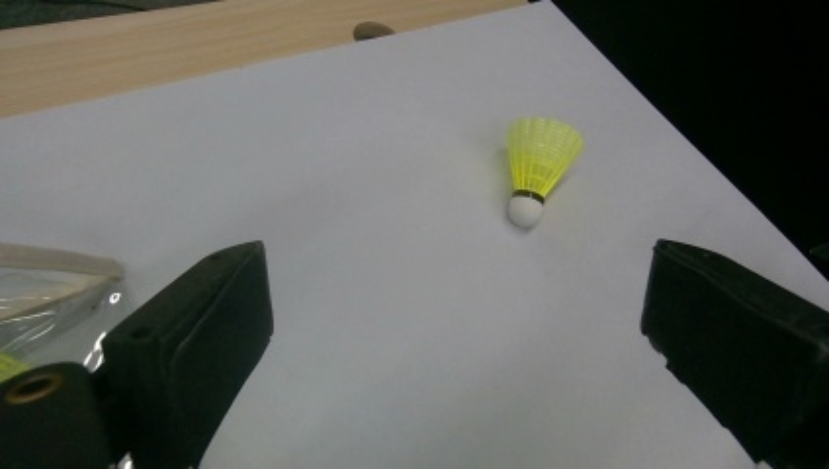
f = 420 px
### Is the width of the shuttlecock above 10 centimeters? Yes or no?
No.

### So how far away from us is the shuttlecock in this picture?
33.2 centimeters.

### Need the shuttlecock's length.
6.9 centimeters.

